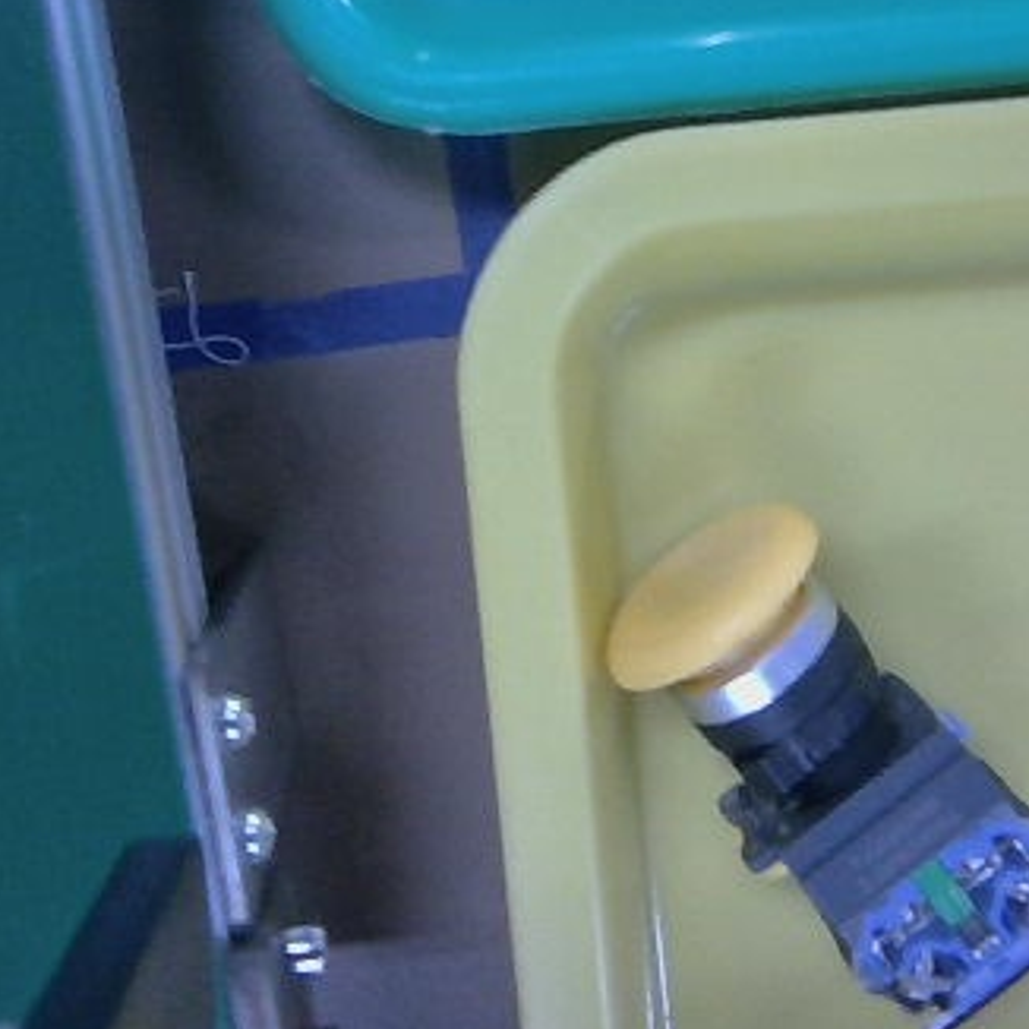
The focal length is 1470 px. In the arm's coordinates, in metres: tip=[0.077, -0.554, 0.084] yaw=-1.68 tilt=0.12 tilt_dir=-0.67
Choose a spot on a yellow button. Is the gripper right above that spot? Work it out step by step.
Yellow button: pixel (724, 585)
Spot straight below the gripper: (593, 722)
Gap right in the picture ≈ 0.020 m
Gap up in the picture ≈ 0.020 m
Picture right, in the arm's axes = (cos(yaw), sin(yaw)) = (cos(-1.68), sin(-1.68)) = (-0.109, -0.994)
Picture up, in the arm's axes = (-sin(yaw), cos(yaw)) = (0.994, -0.109)
Move = gap right × picture right + gap up × picture up = 0.020 × (-0.109, -0.994) + 0.020 × (0.994, -0.109) = (0.018, -0.022) m
Target = tip + move = (0.077, -0.554) + (0.018, -0.022) = (0.095, -0.576) m
Distance to move = √(0.018² + (-0.022)²) = 0.028 m
Lined up (within 0.02 m)? 0.028 ≥ 0.02, so no
